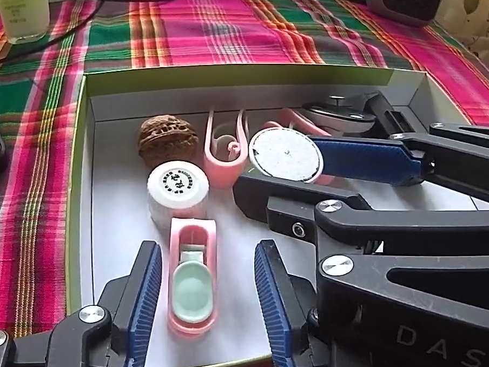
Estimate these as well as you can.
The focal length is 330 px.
Say someone nudges the shallow box at (413, 79) straight toward the middle of the picture. Would it slide left or right? Left
To get rid of the walnut with a single half-width crop, which side should I cut away, left or right? Left
To get the walnut more centred, should the arm rotate the camera a bit right? No
